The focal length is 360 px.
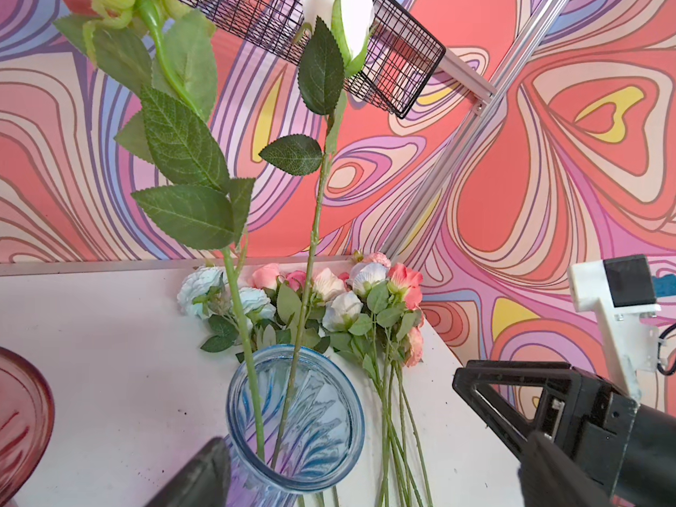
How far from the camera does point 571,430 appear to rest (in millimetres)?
201

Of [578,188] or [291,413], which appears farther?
[578,188]

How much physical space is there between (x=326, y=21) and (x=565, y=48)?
666 millimetres

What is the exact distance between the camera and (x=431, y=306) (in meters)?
0.905

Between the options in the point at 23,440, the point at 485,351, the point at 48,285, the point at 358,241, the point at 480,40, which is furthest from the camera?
the point at 358,241

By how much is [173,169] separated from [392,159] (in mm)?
633

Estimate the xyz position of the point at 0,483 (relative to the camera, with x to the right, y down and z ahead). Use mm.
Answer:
(-145, 93, 171)

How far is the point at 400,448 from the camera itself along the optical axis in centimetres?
52.2

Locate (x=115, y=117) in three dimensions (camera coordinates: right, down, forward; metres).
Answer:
(-0.267, -0.154, 0.466)

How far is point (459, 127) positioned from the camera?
814 mm

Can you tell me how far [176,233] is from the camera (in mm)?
195

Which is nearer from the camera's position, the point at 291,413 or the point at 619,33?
the point at 291,413

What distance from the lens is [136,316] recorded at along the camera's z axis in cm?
50.9

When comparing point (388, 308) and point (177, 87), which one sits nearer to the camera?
point (177, 87)

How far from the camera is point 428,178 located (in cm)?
87.4

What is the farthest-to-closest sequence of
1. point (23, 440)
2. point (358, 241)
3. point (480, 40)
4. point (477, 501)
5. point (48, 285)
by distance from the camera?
point (358, 241), point (480, 40), point (477, 501), point (48, 285), point (23, 440)

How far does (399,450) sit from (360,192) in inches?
18.88

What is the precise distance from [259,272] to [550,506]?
0.579 meters

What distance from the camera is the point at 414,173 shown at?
848 mm

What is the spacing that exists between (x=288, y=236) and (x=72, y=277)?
0.357 meters

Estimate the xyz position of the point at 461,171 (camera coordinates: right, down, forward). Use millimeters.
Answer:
(299, -183, 839)

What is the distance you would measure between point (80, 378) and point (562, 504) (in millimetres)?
486

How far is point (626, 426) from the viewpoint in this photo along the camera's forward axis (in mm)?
184
